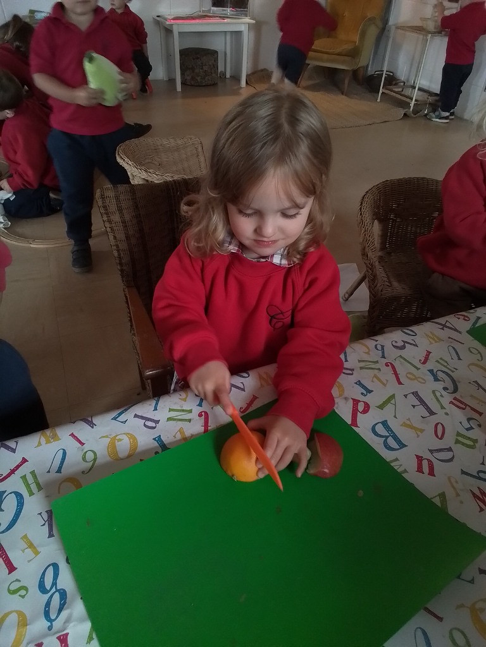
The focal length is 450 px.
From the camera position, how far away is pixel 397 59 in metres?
4.95

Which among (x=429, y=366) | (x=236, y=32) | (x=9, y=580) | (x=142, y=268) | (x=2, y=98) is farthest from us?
(x=236, y=32)

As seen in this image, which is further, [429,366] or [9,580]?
[429,366]

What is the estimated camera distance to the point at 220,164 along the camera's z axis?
0.70 metres

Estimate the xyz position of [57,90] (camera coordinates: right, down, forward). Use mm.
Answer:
(-703, -883, 1715)

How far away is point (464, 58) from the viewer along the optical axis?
3.85 metres

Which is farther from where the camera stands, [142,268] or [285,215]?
[142,268]

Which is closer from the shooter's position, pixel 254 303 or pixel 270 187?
pixel 270 187

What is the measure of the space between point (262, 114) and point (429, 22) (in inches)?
179

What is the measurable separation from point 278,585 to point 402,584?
14 cm

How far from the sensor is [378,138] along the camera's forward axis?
12.5ft

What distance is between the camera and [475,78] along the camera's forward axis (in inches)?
165

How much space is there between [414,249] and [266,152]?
1.18 metres

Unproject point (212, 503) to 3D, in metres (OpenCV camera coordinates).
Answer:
(-0.04, 0.22, 0.55)

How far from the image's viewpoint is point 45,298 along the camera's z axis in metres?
2.05

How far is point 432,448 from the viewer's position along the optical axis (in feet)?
2.15

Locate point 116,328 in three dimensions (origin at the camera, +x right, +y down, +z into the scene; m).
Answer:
(-0.53, 0.02, 1.90)

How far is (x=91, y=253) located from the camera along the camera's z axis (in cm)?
231

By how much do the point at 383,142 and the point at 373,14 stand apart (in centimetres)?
175

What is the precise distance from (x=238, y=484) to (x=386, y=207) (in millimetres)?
1230

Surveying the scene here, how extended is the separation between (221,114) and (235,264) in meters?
3.67

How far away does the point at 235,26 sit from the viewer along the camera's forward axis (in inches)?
182

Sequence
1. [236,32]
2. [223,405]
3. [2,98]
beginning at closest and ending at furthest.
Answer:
[223,405], [2,98], [236,32]
